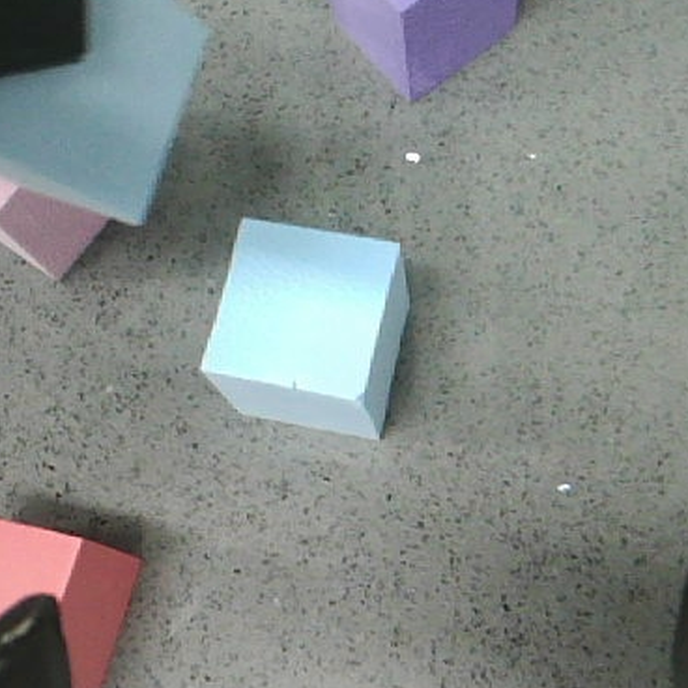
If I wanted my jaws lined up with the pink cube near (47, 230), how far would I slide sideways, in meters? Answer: 0.135 meters to the left
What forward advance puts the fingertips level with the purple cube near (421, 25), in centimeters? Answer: About 30.0 centimeters
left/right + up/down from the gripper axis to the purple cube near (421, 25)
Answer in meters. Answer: 0.017 meters to the right; 0.082 meters up
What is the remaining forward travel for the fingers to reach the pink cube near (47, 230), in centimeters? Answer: About 27.9 centimeters
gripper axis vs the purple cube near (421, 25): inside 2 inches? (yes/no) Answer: No
